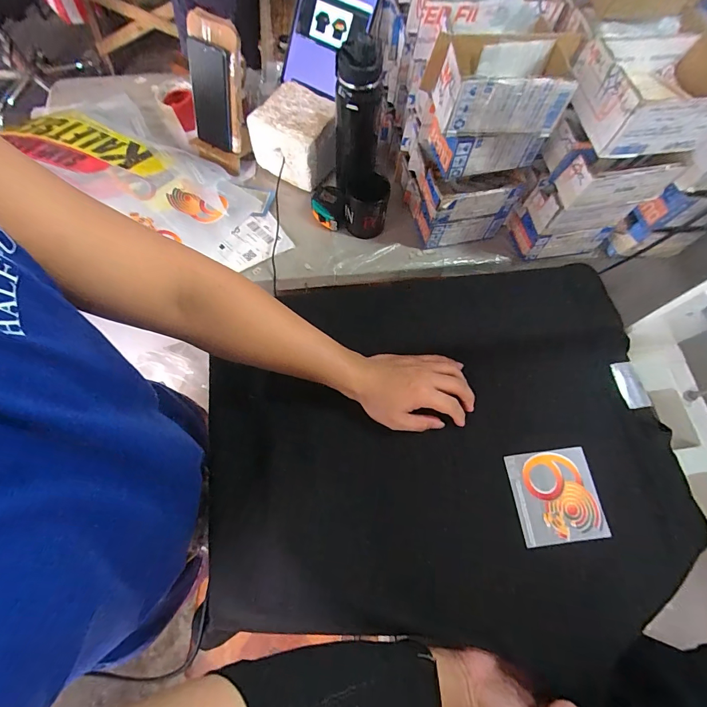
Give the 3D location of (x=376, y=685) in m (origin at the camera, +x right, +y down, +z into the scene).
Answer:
(0.020, 0.287, 0.316)

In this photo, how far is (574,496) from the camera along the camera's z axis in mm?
456

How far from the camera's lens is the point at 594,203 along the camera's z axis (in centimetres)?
59.3

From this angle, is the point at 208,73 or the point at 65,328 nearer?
the point at 65,328

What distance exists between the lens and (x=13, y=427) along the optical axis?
19.7 centimetres

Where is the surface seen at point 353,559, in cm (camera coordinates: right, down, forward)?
(0.0, 26.0, 46.0)

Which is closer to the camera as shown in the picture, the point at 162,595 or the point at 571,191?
the point at 162,595

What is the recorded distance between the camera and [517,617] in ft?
1.349

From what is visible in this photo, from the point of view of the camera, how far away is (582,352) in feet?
1.755

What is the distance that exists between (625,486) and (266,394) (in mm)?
490

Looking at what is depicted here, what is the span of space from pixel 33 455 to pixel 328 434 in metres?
0.331

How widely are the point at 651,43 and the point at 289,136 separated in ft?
1.886

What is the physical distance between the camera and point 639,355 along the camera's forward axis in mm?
661

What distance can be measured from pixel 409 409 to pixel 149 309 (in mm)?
300

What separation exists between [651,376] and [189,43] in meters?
1.024

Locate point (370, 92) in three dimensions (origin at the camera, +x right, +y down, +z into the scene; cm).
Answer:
(2.8, -43.0, 60.2)

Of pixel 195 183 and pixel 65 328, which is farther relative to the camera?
pixel 195 183

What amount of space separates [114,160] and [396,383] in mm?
660

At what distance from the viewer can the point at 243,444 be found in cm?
49.1

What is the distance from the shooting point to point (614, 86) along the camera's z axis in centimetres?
48.0

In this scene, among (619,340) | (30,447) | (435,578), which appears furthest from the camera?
(619,340)

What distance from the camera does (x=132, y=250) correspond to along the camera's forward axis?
29.3 cm

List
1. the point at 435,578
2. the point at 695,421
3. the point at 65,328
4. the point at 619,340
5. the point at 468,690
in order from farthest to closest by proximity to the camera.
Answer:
the point at 695,421, the point at 619,340, the point at 435,578, the point at 468,690, the point at 65,328
